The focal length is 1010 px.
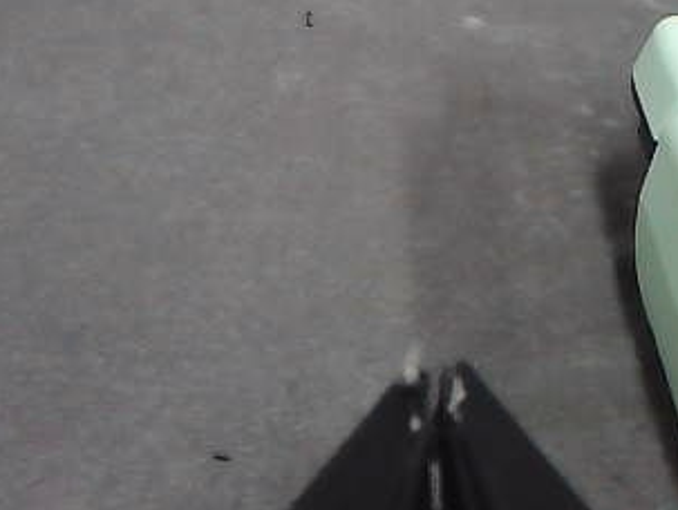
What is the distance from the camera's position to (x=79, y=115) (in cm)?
38.0

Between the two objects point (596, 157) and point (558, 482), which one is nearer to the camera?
point (558, 482)

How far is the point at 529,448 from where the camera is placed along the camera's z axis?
9.6cm

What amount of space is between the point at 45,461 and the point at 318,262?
0.10m

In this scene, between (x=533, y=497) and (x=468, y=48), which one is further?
(x=468, y=48)

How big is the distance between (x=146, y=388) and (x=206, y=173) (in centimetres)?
10.0

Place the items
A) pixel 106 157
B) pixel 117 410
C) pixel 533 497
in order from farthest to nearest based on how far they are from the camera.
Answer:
pixel 106 157
pixel 117 410
pixel 533 497

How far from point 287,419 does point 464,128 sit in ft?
0.52

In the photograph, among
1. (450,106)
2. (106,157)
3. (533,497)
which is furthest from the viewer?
(450,106)

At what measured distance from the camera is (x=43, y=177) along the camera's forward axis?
1.144 ft

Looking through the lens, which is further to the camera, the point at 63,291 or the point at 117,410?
the point at 63,291

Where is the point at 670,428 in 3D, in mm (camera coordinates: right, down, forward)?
(89, 47, 273)

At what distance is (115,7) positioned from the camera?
1.473 feet

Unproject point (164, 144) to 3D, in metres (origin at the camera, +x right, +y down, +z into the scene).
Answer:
(-0.062, -0.040, 0.368)

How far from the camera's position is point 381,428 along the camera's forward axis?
0.10 m

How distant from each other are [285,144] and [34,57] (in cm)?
11.4

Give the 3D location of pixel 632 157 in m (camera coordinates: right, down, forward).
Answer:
(0.112, -0.037, 0.378)

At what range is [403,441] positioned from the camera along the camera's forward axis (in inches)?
3.97

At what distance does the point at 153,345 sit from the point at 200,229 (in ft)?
0.17

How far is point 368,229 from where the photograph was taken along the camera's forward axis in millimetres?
335

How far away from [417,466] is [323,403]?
0.583 ft

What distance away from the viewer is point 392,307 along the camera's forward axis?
306 millimetres

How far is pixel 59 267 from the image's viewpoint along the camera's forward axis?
31.4 cm
